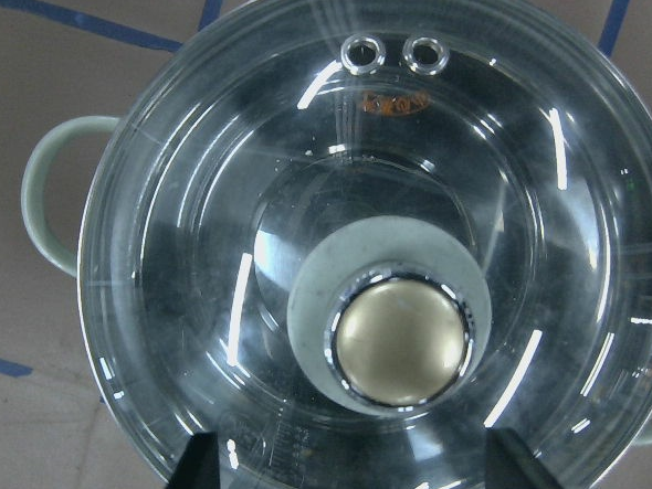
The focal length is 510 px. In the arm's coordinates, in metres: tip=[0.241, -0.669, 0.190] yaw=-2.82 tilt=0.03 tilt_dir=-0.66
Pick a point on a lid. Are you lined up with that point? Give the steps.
Lid: pixel (421, 179)
Going straight down, the gripper lands at: (334, 323)
Error right in the image ~ 0.048 m
Error up in the image ~ 0.091 m
Image right, in the arm's axes = (cos(yaw), sin(yaw)) = (cos(-2.82), sin(-2.82)) = (-0.949, -0.316)
Image up, in the arm's axes = (-sin(yaw), cos(yaw)) = (0.316, -0.949)
Move = error right * image right + error up * image up = 0.048 * (-0.949, -0.316) + 0.091 * (0.316, -0.949) = (-0.017, -0.102) m
Target = tip + move = (0.241, -0.669) + (-0.017, -0.102) = (0.224, -0.771) m
Distance to move = sqrt((-0.017)**2 + (-0.102)**2) = 0.103 m
Lined up (within 0.02 m)? 0.103 >= 0.02, so no
